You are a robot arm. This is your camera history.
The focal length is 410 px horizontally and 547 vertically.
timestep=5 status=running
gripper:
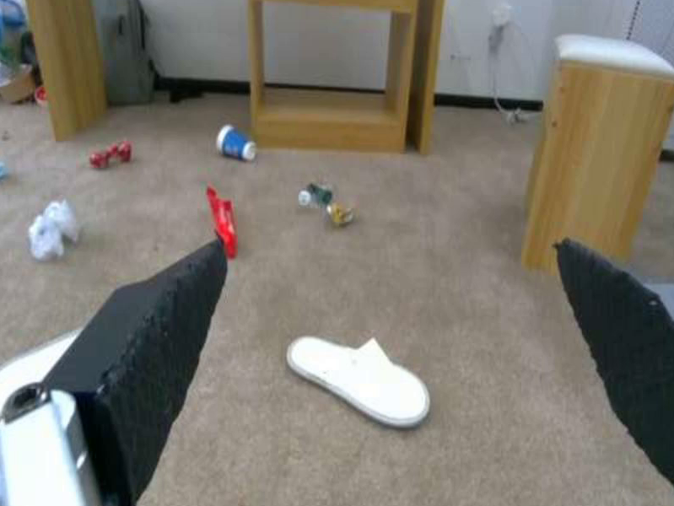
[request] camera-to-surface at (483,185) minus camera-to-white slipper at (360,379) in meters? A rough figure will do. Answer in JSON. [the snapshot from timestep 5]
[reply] {"result_m": 0.7}
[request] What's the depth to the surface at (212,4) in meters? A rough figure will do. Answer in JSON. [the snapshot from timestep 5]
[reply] {"result_m": 1.9}
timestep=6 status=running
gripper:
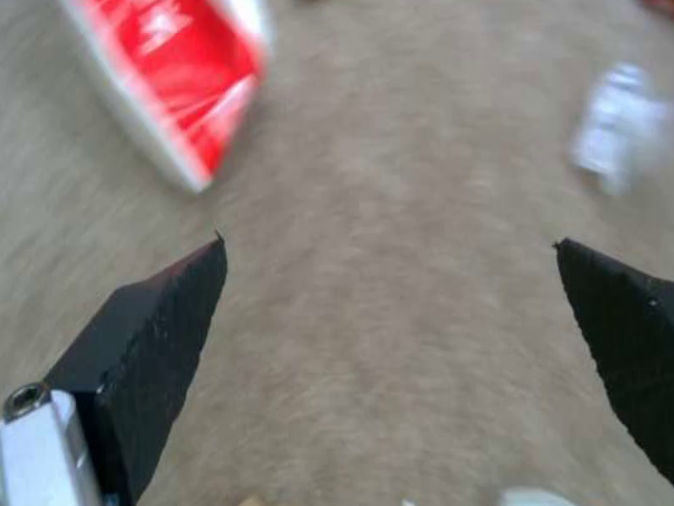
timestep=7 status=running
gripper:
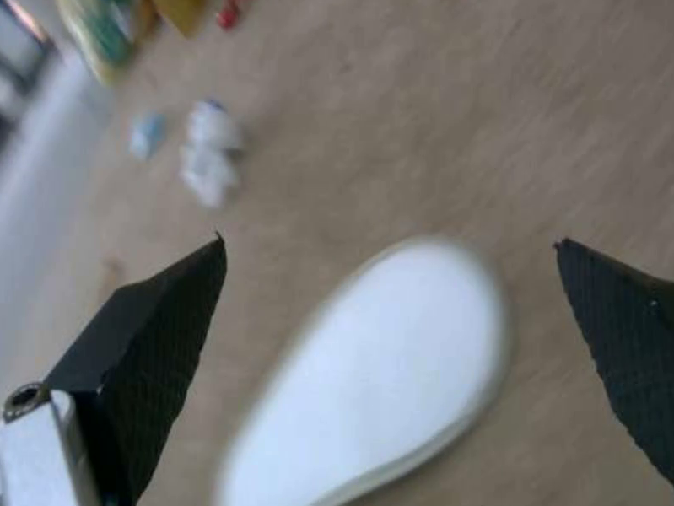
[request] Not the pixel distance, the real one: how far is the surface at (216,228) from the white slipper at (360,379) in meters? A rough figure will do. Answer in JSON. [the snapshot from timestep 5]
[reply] {"result_m": 0.5}
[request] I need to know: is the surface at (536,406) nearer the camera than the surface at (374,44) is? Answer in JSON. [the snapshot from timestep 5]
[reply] {"result": true}
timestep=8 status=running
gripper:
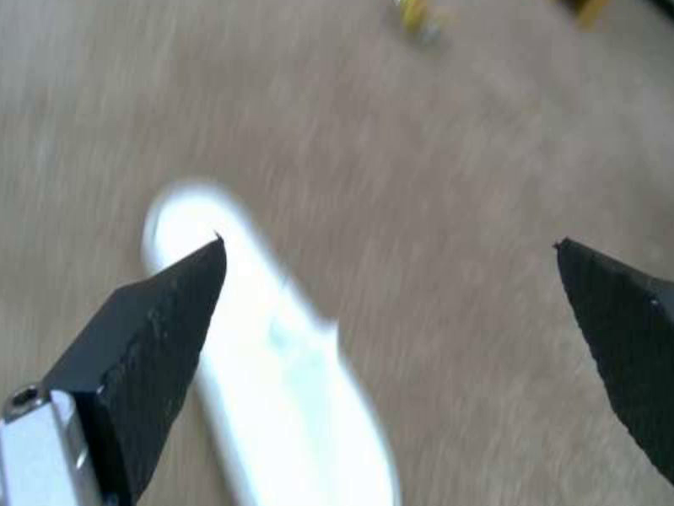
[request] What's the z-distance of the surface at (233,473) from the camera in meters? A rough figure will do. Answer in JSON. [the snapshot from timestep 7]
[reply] {"result_m": 0.4}
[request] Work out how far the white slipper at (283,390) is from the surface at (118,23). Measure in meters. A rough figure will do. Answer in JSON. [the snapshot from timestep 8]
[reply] {"result_m": 0.3}
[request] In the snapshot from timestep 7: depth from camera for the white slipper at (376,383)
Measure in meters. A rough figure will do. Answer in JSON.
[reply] {"result_m": 0.3}
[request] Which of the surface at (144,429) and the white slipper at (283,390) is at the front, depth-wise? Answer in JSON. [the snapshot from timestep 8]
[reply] {"result": "surface at (144,429)"}
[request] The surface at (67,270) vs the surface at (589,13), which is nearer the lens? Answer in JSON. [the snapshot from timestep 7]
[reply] {"result": "surface at (589,13)"}
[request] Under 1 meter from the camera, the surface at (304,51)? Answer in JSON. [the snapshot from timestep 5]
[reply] {"result": false}
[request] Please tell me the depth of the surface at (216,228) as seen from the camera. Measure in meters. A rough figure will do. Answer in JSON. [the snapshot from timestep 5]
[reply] {"result_m": 1.1}
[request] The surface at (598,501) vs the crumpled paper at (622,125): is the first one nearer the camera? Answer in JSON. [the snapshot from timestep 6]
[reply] {"result": true}
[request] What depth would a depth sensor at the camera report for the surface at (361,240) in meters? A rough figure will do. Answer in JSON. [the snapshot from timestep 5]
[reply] {"result_m": 1.1}
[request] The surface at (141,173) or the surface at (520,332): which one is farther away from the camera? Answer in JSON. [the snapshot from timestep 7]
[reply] {"result": "surface at (141,173)"}
